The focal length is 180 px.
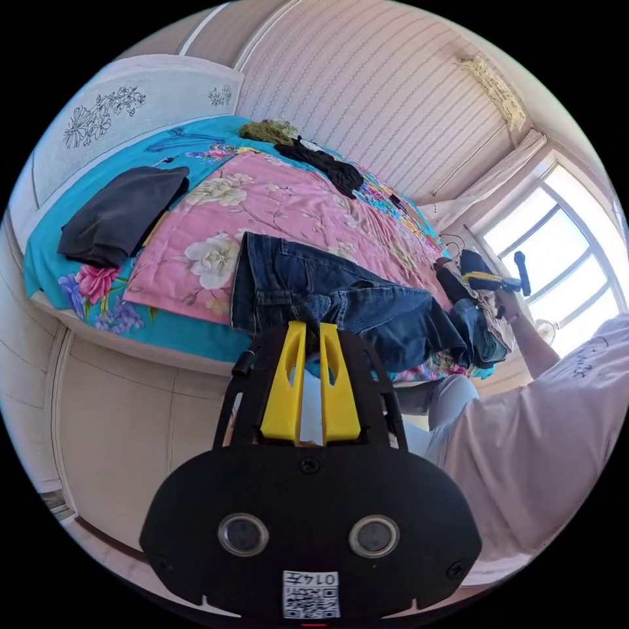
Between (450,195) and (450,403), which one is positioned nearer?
(450,403)

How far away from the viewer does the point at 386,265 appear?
2.555 ft

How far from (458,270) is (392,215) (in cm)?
68.5

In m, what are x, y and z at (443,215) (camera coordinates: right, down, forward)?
(1.875, -1.568, 2.117)

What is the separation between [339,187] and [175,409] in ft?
5.03

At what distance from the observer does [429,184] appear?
194.6 centimetres

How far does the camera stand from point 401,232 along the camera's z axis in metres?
1.08

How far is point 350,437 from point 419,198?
3200 millimetres

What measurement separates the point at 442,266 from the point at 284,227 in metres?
1.05

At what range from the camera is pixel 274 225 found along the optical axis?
0.54 metres

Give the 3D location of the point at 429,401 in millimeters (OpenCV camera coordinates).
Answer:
(551, 396, 764)

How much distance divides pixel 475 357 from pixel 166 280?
1.46m

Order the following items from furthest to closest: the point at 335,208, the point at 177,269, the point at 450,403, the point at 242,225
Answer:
the point at 335,208, the point at 450,403, the point at 242,225, the point at 177,269

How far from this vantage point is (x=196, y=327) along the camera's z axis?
333mm

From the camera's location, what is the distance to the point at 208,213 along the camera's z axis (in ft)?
1.38

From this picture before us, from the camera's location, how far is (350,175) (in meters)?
1.15

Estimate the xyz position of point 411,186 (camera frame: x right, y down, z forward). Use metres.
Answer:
(1.351, -1.932, 2.034)

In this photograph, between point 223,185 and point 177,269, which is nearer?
point 177,269

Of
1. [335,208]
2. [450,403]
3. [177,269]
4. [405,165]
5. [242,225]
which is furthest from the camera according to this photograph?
[405,165]

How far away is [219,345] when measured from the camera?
36.1cm

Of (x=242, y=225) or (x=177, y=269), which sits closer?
(x=177, y=269)

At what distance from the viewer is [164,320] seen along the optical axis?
30.2 cm

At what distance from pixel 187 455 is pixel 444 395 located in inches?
48.20
